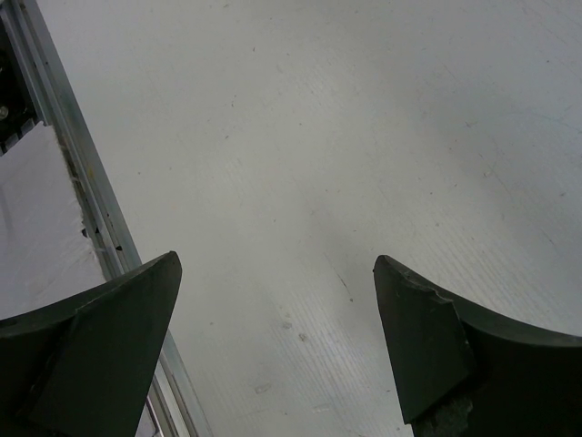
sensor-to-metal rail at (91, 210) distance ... 38 cm.
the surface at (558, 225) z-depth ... 23 cm.
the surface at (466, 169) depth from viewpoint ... 26 cm.
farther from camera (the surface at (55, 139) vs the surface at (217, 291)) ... The surface at (55, 139).
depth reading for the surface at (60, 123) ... 42 cm.
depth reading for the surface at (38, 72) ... 46 cm.
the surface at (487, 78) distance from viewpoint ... 26 cm.
